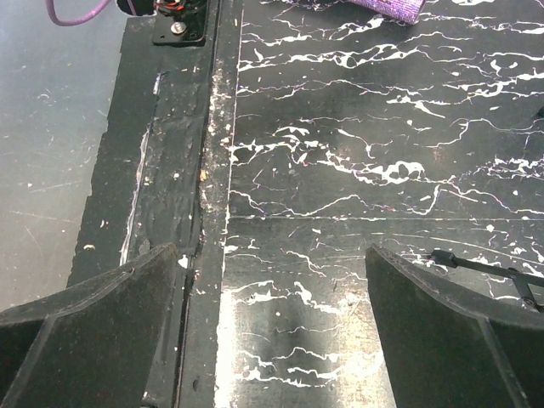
> What forward advance puts the fingertips level with the glittery microphone?
Around 14.1 inches.
> Which side of the fingers is the glittery microphone on, and how far over?
6.3 inches to the right.
